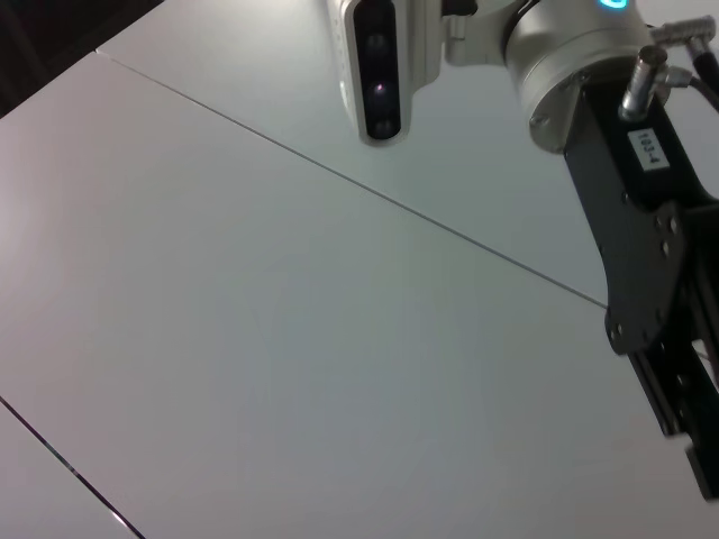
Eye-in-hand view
(1) How far back from the lens is pixel x=618, y=57?
Solution: 311 mm from the camera.
(2) what depth is pixel x=590, y=391 at
Solution: 551 mm.
(3) depth check: pixel x=157, y=347 beyond pixel x=419, y=100? Yes or no?
Solution: no
(4) Which of pixel x=298, y=421 and pixel x=136, y=93 is the camera farther from?
Solution: Pixel x=136, y=93.
